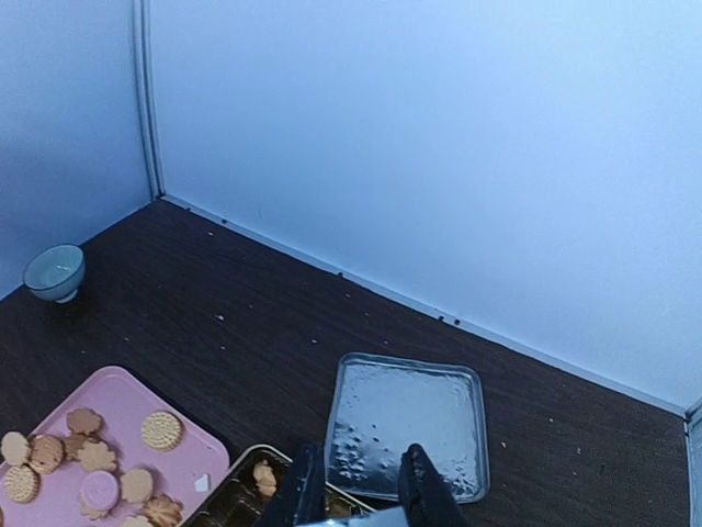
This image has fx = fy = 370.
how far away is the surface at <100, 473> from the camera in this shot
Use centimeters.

around 27.5 centimeters

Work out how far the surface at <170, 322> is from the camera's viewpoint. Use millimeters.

around 480 millimeters

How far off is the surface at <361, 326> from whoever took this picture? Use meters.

around 0.522 meters

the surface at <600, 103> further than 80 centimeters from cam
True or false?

false

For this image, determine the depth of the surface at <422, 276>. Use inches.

around 22.1 inches

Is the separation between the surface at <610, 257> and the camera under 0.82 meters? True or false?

true

